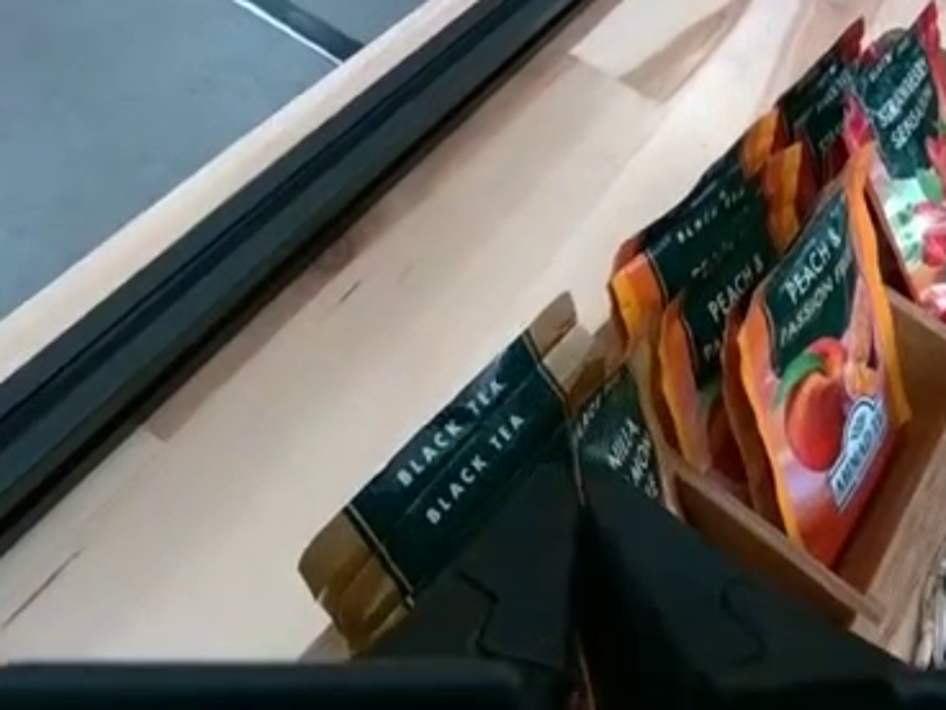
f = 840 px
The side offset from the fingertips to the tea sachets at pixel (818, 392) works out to 6cm to the right.
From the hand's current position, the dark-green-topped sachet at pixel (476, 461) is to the left.
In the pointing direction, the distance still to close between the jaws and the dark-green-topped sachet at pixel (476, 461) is 2cm.
